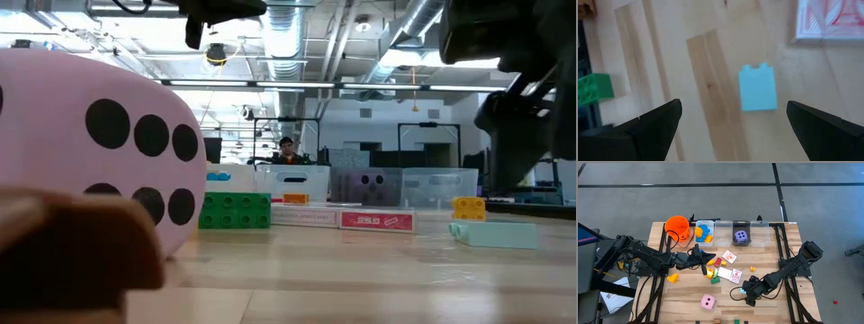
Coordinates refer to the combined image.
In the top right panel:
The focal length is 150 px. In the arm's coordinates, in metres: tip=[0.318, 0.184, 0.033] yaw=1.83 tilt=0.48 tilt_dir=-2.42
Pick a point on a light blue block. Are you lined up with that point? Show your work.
Light blue block: at (757, 87)
Going straight down, the gripper lands at: (739, 102)
Gap right in the picture ≈ 0.017 m
Gap up in the picture ≈ 0.014 m
Picture right, in the arm's axes = (cos(yaw), sin(yaw)) = (cos(1.83), sin(1.83)) = (-0.256, 0.967)
Picture up, in the arm's axes = (-sin(yaw), cos(yaw)) = (-0.967, -0.256)
Move = gap right × picture right + gap up × picture up = 0.017 × (-0.256, 0.967) + 0.014 × (-0.967, -0.256) = (-0.018, 0.013) m
Target = tip + move = (0.318, 0.184) + (-0.018, 0.013) = (0.300, 0.197) m
Distance to move = √((-0.018)² + 0.013²) = 0.022 m
Lined up (within 0.02 m)? 0.022 ≥ 0.02, so no
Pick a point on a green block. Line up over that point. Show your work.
Green block: at (594, 88)
Going straight down, the gripper lands at: (739, 102)
Gap right in the picture ≈ -0.173 m
Gap up in the picture ≈ 0.015 m
Picture right, in the arm's axes = (cos(yaw), sin(yaw)) = (cos(1.83), sin(1.83)) = (-0.256, 0.967)
Picture up, in the arm's axes = (-sin(yaw), cos(yaw)) = (-0.967, -0.256)
Move = gap right × picture right + gap up × picture up = -0.173 × (-0.256, 0.967) + 0.015 × (-0.967, -0.256) = (0.030, -0.171) m
Target = tip + move = (0.318, 0.184) + (0.030, -0.171) = (0.348, 0.013) m
Distance to move = √(0.030² + (-0.171)²) = 0.174 m
Lined up before the move (within 0.02 m)? 0.174 ≥ 0.02, so no
